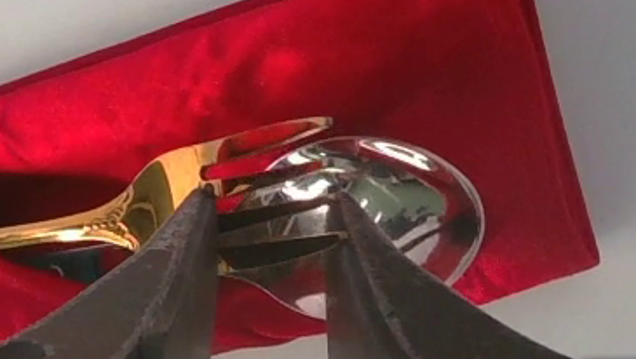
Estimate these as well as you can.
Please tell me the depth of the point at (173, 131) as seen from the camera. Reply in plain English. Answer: The estimated depth of the point at (173, 131) from the camera is 17.0 centimeters.
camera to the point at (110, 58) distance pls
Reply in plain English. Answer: Looking through the camera, the point at (110, 58) is about 16.9 centimeters away.
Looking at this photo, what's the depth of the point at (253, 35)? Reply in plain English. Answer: The photo places the point at (253, 35) at a depth of 15.9 centimeters.
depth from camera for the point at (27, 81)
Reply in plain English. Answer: The camera is separated from the point at (27, 81) by 18.6 centimeters.
